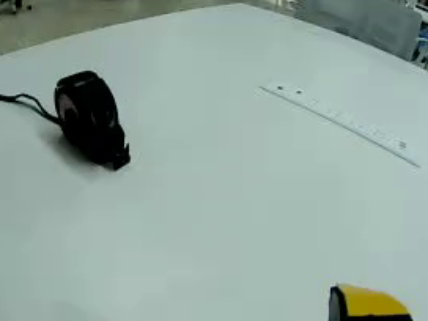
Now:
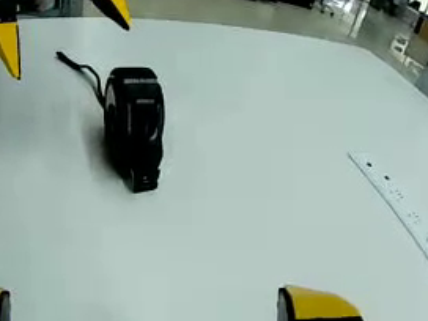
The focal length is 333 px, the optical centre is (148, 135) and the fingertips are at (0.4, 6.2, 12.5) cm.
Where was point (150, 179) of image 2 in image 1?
[122, 154]
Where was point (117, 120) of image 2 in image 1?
[80, 118]
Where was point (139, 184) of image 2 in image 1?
[116, 162]
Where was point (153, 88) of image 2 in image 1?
[100, 83]
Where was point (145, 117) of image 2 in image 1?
[104, 106]
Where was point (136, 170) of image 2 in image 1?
[109, 153]
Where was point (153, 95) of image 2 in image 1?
[102, 88]
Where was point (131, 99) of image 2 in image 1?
[87, 97]
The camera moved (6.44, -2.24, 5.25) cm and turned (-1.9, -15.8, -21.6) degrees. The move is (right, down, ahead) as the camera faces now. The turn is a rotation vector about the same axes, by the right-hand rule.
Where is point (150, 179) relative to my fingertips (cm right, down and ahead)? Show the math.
In image 1: (122, 154)
Lens distortion: small
Corrected for the turn = (122, 154) rotated by (1.9, 15.8, 21.6) degrees = (209, 150)
Disparity in x = 209 - 150 = 59 px
Pixels from centre = 209 - 148 = 61 px
Depth = (focal length × move right - pixels from centre × move ahead) / disparity = (333 × 6.44 - 61 × 5.25) / 59 = (2144.52 - 320.25) / 59 = 1824.27 / 59 = 30.9 cm
Right of the camera = (x - centre x) × depth / focal length = (150 - 148) × 30.9 / 333 = 0.2 cm
Down from the camera = (y - centre y) × depth / focal length = (179 - 135) × 30.9 / 333 = 4.1 cm
Offset = (right, down, depth) - fingertips = (0.2, 4.1, 30.9) - (0.4, 6.2, 12.5) = (-0.2, -2.1, 18.4) cm
Between the fingers? no
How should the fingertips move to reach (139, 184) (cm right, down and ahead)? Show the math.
In image 1: (116, 162)
Lens distortion: small
Corrected for the turn = (116, 162) rotated by (1.9, 15.8, 21.6) degrees = (201, 155)
Disparity in x = 201 - 139 = 62 px
Pixels from centre = 201 - 148 = 53 px
Depth = (focal length × move right - pixels from centre × move ahead) / disparity = (333 × 6.44 - 53 × 5.25) / 62 = (2144.52 - 278.25) / 62 = 1866.27 / 62 = 30.1 cm
Right of the camera = (x - centre x) × depth / focal length = (139 - 148) × 30.1 / 333 = -0.8 cm
Down from the camera = (y - centre y) × depth / focal length = (184 - 135) × 30.1 / 333 = 4.4 cm
Offset = (right, down, depth) - fingertips = (-0.8, 4.4, 30.1) - (0.4, 6.2, 12.5) = (-1.2, -1.8, 17.6) cm
Between the fingers? no
